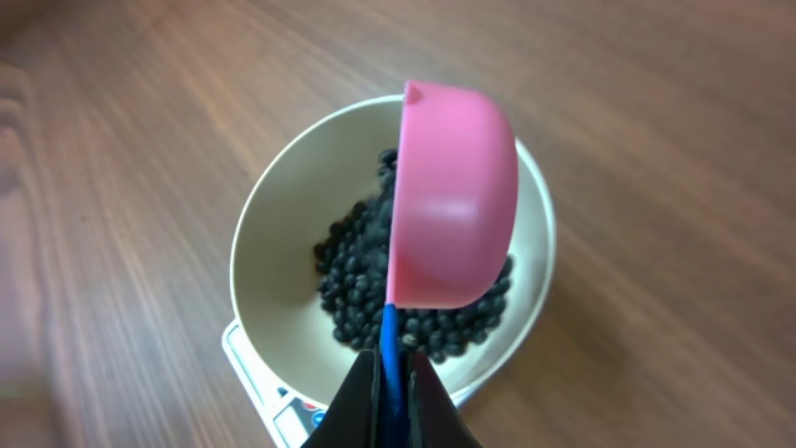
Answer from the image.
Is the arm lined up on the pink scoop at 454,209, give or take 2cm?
no
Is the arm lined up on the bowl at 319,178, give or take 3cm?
no
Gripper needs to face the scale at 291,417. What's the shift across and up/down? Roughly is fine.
Before approaching the scale at 291,417, the arm must first move 7cm left and 16cm down.
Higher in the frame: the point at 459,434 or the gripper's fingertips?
In the frame, the gripper's fingertips appear higher than the point at 459,434.
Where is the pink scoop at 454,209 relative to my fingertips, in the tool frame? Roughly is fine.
Using the gripper's own axes, the move from the fingertips to the pink scoop at 454,209 is 1cm right, 3cm up and 2cm forward.
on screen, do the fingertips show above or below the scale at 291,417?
In the image, the fingertips are above the scale at 291,417.
